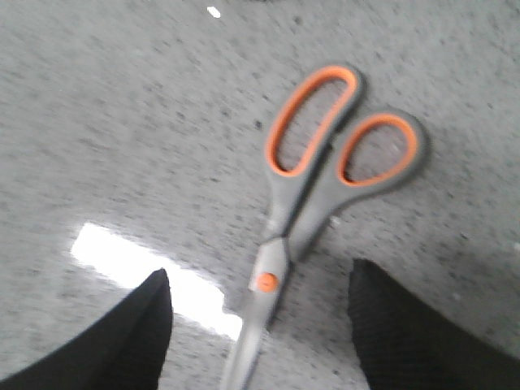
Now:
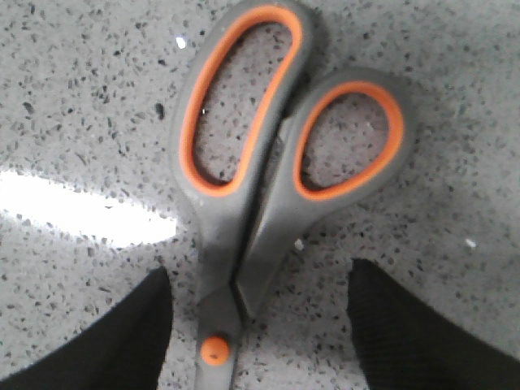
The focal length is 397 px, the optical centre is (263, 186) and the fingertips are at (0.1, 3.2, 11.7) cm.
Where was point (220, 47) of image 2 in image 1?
[303, 91]
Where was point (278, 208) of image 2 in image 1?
[323, 189]
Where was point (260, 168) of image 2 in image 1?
[316, 165]
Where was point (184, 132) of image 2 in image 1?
[271, 136]
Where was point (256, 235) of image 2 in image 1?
[305, 205]
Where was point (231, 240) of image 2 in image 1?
[289, 207]
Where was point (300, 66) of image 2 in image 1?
[351, 103]
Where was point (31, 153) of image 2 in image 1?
[176, 143]
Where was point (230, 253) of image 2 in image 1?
[286, 216]
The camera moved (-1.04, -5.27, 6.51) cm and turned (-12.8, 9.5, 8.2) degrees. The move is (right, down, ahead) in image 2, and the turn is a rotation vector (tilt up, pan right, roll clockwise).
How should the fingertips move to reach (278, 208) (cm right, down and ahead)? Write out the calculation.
In image 1: (323, 189)
Lens distortion: small
Without the rotation = (323, 189) rotated by (12.8, -9.5, -8.2) degrees = (251, 95)
Parallax in y = 95 - 208 = -113 px
Pixels from centre = 95 - 186 = -91 px
Depth = (focal length · move down - pixels from centre · move ahead) / parallax = (397 · (-5.27) - (-91) · 6.51) / (-113) = (-2092.19 - (-592.41)) / (-113) = -1499.78 / (-113) = 13.3 cm
Right of the camera = (x - centre x) · depth / focal length = (278 - 263) · 13.3 / 397 = 0.5 cm
Down from the camera = (y - centre y) · depth / focal length = (208 - 186) · 13.3 / 397 = 0.7 cm
Offset = (right, down, depth) - fingertips = (0.5, 0.7, 13.3) - (0.1, 3.2, 11.7) = (0.4, -2.5, 1.6) cm
Between the fingers? no
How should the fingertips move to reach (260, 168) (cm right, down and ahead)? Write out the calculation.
In image 1: (316, 165)
Lens distortion: small
Without the rotation = (316, 165) rotated by (12.8, -9.5, -8.2) degrees = (240, 71)
Parallax in y = 71 - 168 = -97 px
Pixels from centre = 71 - 186 = -115 px
Depth = (focal length · move down - pixels from centre · move ahead) / parallax = (397 · (-5.27) - (-115) · 6.51) / (-97) = (-2092.19 - (-748.65)) / (-97) = -1343.54 / (-97) = 13.9 cm
Right of the camera = (x - centre x) · depth / focal length = (260 - 263) · 13.9 / 397 = -0.1 cm
Down from the camera = (y - centre y) · depth / focal length = (168 - 186) · 13.9 / 397 = -0.6 cm
Offset = (right, down, depth) - fingertips = (-0.1, -0.6, 13.9) - (0.1, 3.2, 11.7) = (-0.2, -3.8, 2.2) cm
Between the fingers? no
